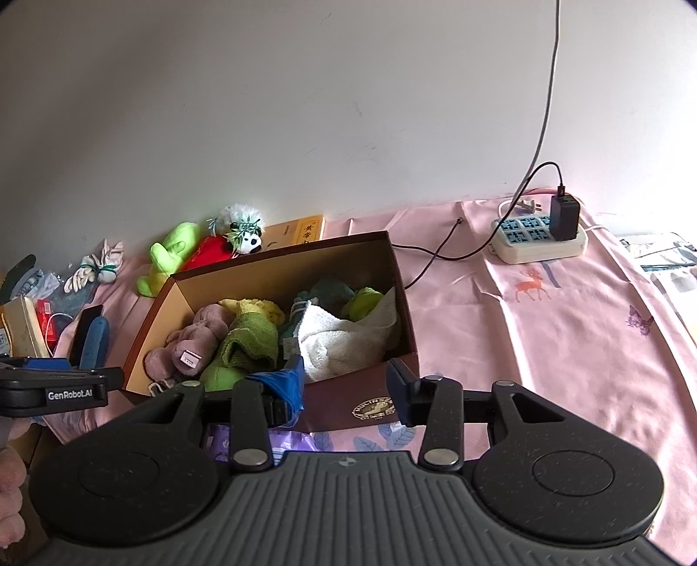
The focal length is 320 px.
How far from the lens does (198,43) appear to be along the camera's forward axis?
1.446ft

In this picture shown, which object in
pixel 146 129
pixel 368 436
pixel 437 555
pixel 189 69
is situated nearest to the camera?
pixel 437 555

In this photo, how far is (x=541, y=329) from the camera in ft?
1.20

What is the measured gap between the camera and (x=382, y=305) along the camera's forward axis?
1.169ft

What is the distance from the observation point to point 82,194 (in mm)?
623

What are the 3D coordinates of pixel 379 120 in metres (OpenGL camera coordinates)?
(0.058, 0.306, -0.554)

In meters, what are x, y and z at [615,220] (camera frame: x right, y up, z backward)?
(0.719, 0.168, -0.644)

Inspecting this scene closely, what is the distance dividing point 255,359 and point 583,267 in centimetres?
49.9

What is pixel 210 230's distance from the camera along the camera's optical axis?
0.63m

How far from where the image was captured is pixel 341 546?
0.117 ft

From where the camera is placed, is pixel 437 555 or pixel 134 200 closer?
pixel 437 555

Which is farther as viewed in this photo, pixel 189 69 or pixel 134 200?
pixel 134 200

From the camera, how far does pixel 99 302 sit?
62.9 centimetres

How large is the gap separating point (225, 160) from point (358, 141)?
10.74 inches

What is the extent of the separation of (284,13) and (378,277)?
1.625 ft

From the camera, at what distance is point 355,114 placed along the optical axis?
548 millimetres

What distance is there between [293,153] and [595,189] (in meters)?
0.71

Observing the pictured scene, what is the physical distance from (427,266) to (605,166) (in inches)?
22.19

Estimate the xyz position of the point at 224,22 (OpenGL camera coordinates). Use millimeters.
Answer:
(-228, 480, -420)

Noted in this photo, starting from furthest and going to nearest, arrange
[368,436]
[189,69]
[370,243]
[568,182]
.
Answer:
[568,182] → [189,69] → [370,243] → [368,436]

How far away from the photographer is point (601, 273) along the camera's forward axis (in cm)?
40.5

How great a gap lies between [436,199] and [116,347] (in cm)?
70.4

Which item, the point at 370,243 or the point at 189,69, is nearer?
the point at 370,243
